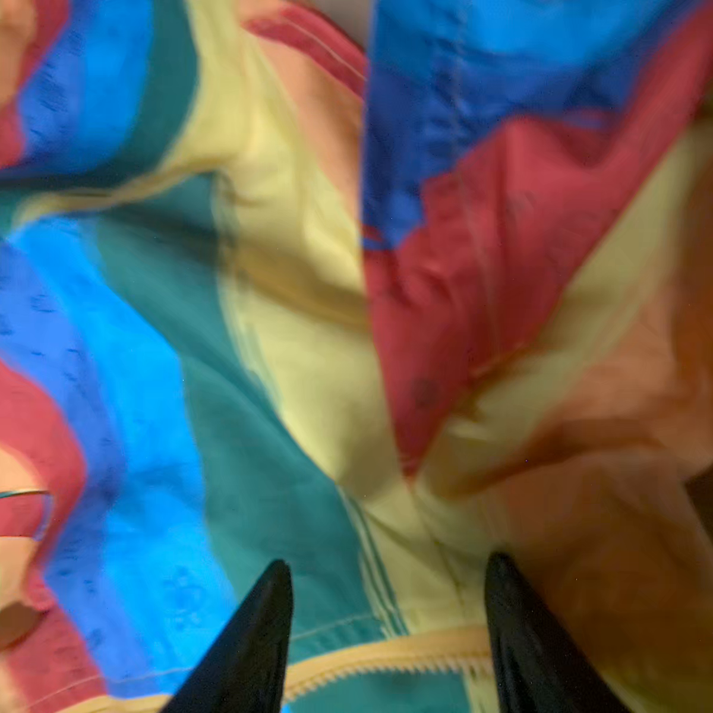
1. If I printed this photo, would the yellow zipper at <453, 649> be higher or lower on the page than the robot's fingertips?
lower
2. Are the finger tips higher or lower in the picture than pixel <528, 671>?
higher
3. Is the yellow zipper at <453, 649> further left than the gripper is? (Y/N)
N
